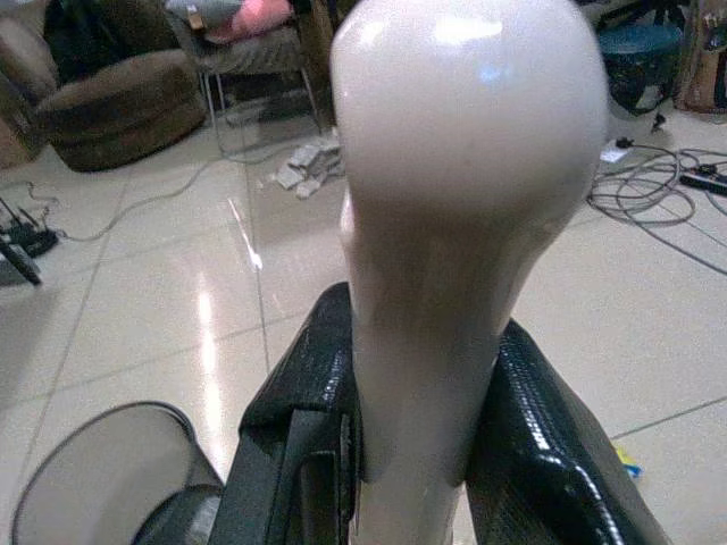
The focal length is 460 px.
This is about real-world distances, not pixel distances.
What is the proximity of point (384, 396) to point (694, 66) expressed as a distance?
174.7cm

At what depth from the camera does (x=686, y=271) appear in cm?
98.0

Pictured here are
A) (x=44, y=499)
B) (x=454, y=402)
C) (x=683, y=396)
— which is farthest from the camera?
(x=683, y=396)

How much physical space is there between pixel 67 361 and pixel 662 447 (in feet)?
4.173

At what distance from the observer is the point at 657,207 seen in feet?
3.767

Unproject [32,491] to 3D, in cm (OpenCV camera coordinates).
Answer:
(-43.3, 28.0, 60.2)

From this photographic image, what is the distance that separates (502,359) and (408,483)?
0.025 meters

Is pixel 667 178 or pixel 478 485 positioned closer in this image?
pixel 478 485

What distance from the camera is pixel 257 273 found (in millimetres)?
1268

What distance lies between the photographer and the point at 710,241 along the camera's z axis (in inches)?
40.53

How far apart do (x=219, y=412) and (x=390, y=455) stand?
952 mm

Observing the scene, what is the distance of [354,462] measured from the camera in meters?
0.063

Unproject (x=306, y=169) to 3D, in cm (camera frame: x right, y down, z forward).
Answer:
(-20.3, -35.3, 155.9)

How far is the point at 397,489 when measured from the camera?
0.075 metres

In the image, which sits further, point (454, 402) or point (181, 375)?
point (181, 375)

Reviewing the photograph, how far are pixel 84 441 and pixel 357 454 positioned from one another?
74.2 cm

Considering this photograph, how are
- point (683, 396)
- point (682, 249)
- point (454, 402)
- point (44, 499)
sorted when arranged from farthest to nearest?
point (682, 249), point (683, 396), point (44, 499), point (454, 402)

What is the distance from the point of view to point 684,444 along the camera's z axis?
0.741m

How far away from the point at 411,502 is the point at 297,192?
153.1cm

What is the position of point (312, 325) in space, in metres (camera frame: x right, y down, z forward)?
(-0.009, 0.008, 0.076)

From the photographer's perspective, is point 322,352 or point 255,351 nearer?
point 322,352

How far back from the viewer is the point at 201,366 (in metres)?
1.041

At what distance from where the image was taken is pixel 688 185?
1.185 m
